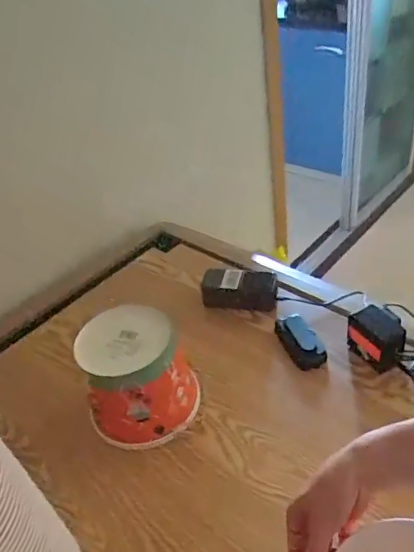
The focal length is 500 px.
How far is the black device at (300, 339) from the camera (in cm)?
80.1
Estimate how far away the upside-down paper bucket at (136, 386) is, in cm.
71.1
